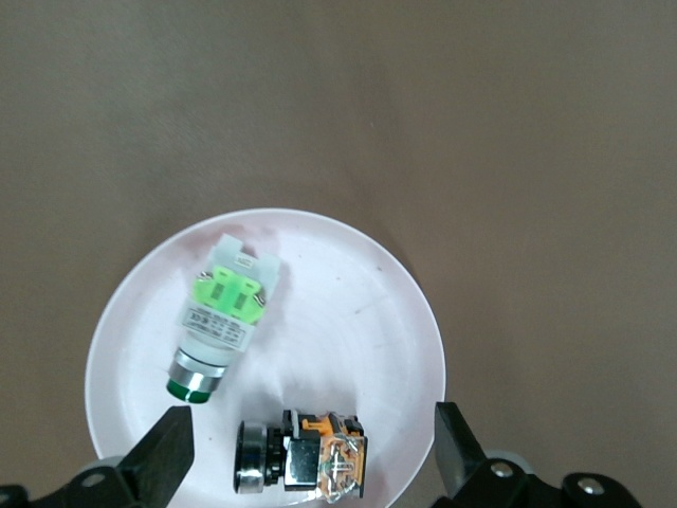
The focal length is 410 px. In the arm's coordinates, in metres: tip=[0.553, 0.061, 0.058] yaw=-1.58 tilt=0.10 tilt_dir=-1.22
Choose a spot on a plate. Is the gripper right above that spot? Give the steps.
Plate: pixel (346, 341)
Where the gripper would land: (312, 362)
Offset right in the image ≈ 0.020 m
Offset up in the image ≈ 0.011 m
Image right, in the arm's axes = (cos(yaw), sin(yaw)) = (cos(-1.58), sin(-1.58)) = (-0.009, -1.000)
Image up, in the arm's axes = (-sin(yaw), cos(yaw)) = (1.000, -0.009)
Move = offset right × image right + offset up × image up = 0.020 × (-0.009, -1.000) + 0.011 × (1.000, -0.009) = (0.011, -0.020) m
Goal = tip + move = (0.553, 0.061) + (0.011, -0.020) = (0.564, 0.041) m
Length of the move = √(0.011² + (-0.020)²) = 0.023 m
Lined up (within 0.02 m)? 0.023 ≥ 0.02, so no
